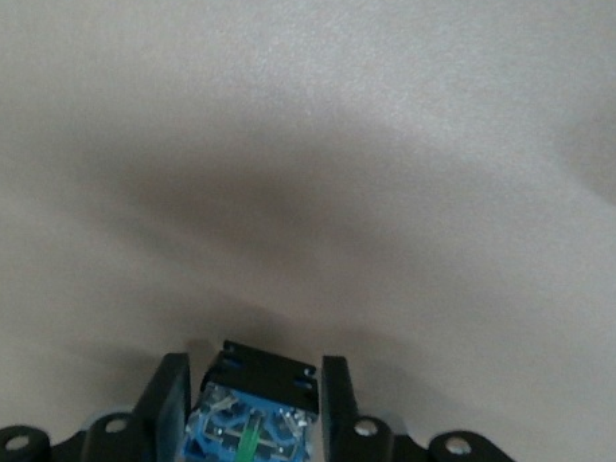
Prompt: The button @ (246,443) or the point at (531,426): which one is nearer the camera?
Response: the button @ (246,443)

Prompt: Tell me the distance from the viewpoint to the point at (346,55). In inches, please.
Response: approx. 6.0 in

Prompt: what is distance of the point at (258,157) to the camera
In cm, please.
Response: approx. 16.0 cm

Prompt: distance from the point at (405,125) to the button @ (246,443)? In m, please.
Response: approx. 0.105 m

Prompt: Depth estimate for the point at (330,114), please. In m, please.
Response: approx. 0.157 m

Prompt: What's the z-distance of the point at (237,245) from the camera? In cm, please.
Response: approx. 16.7 cm

